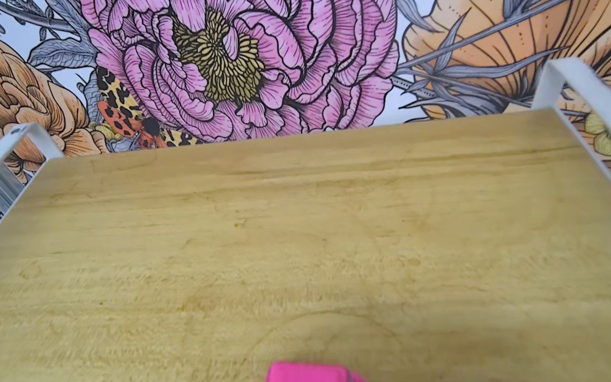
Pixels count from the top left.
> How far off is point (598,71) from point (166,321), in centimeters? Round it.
Around 36 centimeters.
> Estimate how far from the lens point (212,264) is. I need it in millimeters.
Around 148 millimeters.
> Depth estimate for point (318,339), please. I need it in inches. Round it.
Around 5 inches.
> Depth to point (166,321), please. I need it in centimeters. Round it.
Around 13 centimeters.
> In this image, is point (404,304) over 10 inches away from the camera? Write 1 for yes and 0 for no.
0
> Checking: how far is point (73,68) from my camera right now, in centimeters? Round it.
Around 45 centimeters.
